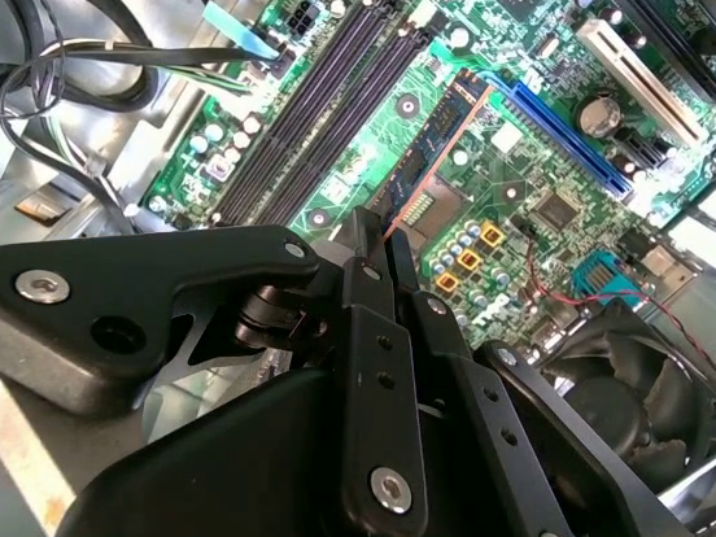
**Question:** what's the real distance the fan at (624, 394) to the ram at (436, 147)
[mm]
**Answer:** 147 millimeters

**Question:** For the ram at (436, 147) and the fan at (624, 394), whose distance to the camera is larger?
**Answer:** the fan

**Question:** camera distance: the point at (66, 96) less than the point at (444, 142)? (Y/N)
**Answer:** N

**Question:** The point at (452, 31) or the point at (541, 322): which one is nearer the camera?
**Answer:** the point at (452, 31)

